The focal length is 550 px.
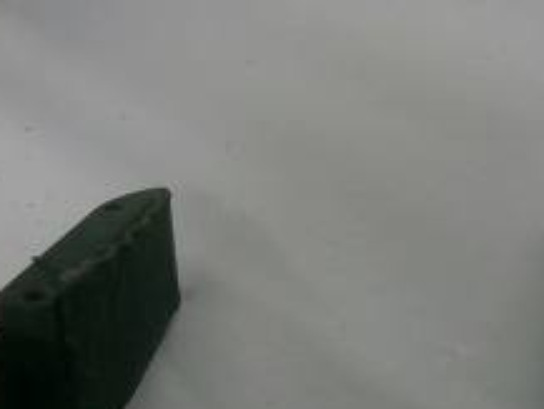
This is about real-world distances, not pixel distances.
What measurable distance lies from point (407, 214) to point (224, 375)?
50mm

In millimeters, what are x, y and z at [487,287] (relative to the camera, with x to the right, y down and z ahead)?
(45, 17, 110)

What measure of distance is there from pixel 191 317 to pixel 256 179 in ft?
0.109

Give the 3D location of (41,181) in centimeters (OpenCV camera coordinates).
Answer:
(-5.3, -0.5, 13.3)

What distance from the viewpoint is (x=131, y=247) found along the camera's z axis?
0.077 meters

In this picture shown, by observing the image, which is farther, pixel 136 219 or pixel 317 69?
pixel 317 69

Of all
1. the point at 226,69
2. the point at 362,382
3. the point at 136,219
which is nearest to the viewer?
the point at 136,219

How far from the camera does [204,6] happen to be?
150 mm

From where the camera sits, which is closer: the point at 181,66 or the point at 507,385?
the point at 507,385

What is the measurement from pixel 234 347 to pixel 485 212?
0.061m

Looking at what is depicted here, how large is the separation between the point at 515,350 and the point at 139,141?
96mm

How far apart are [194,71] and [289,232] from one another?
51mm

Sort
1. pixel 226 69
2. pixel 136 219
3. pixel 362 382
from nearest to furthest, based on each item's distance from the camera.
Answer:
pixel 136 219 < pixel 362 382 < pixel 226 69

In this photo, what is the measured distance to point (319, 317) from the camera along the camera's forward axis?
0.112m

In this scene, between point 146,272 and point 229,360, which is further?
point 229,360

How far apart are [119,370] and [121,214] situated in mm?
22

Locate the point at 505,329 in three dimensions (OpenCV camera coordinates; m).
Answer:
(0.047, 0.025, 0.106)

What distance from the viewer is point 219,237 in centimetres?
12.2

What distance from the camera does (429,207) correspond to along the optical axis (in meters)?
0.119

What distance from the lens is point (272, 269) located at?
11.7 centimetres

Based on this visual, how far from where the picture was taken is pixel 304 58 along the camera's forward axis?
13.9 cm

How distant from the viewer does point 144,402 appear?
0.362 ft

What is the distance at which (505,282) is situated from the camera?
11.0 centimetres
